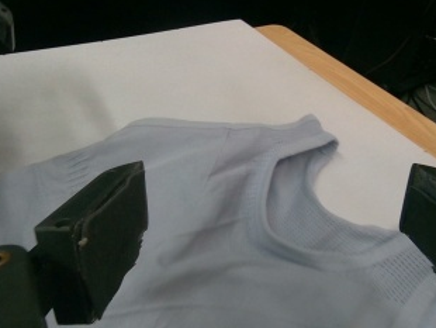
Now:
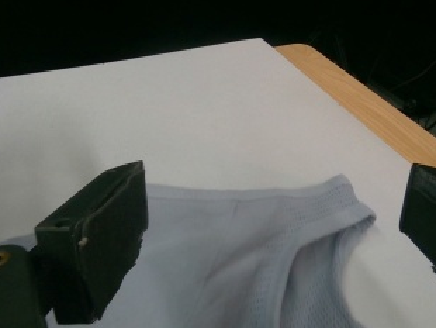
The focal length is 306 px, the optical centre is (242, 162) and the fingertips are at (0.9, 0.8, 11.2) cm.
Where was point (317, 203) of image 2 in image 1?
[291, 133]
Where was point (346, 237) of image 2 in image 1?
[316, 159]
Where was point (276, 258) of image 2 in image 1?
[261, 169]
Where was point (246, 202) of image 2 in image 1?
[236, 130]
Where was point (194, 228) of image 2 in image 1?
[198, 145]
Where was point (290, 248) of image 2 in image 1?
[272, 160]
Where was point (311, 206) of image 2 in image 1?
[287, 134]
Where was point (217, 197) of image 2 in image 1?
[213, 126]
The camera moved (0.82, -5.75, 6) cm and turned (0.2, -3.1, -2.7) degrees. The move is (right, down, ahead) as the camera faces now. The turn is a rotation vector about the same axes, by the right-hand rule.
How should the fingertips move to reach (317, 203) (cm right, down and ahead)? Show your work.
Match in image 1: (291, 133)
Lens distortion: small
Without the rotation = (291, 133) rotated by (-0.2, 3.1, 2.7) degrees = (309, 137)
Parallax in y = 137 - 203 = -66 px
Pixels from centre = 137 - 162 = -25 px
Depth = (focal length · move down - pixels from centre · move ahead) / parallax = (306 · (-5.75) - (-25) · 6) / (-66) = (-1759.5 - (-150)) / (-66) = -1609.5 / (-66) = 24.4 cm
Right of the camera = (x - centre x) · depth / focal length = (317 - 242) · 24.4 / 306 = 6.0 cm
Down from the camera = (y - centre y) · depth / focal length = (203 - 162) · 24.4 / 306 = 3.3 cm
Offset = (right, down, depth) - fingertips = (6.0, 3.3, 24.4) - (0.9, 0.8, 11.2) = (5.1, 2.5, 13.2) cm
If I closed now, would that point be between the fingertips? no
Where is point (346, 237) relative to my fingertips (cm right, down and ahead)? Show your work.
Match in image 1: (316, 159)
Lens distortion: small
Without the rotation = (316, 159) rotated by (-0.2, 3.1, 2.7) degrees = (334, 164)
Parallax in y = 164 - 237 = -73 px
Pixels from centre = 164 - 162 = 2 px
Depth = (focal length · move down - pixels from centre · move ahead) / parallax = (306 · (-5.75) - 2 · 6) / (-73) = (-1759.5 - 12) / (-73) = -1771.5 / (-73) = 24.3 cm
Right of the camera = (x - centre x) · depth / focal length = (346 - 242) · 24.3 / 306 = 8.3 cm
Down from the camera = (y - centre y) · depth / focal length = (237 - 162) · 24.3 / 306 = 6.0 cm
Offset = (right, down, depth) - fingertips = (8.3, 6.0, 24.3) - (0.9, 0.8, 11.2) = (7.4, 5.2, 13.1) cm
If I closed now, would that point be between the fingertips? no
